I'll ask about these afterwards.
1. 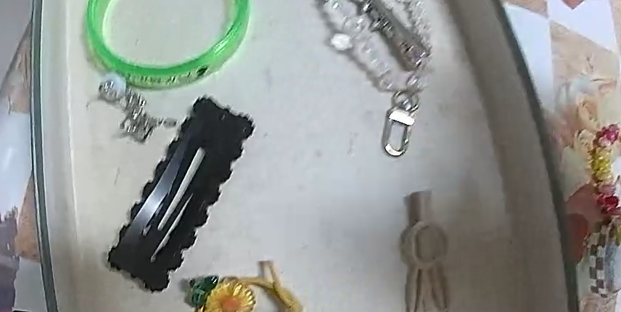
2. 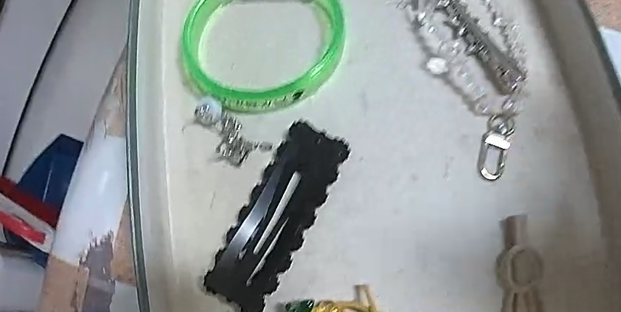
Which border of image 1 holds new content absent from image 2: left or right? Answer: Right.
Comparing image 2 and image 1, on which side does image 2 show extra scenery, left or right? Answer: Left.
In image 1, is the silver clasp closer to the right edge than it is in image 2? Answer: No.
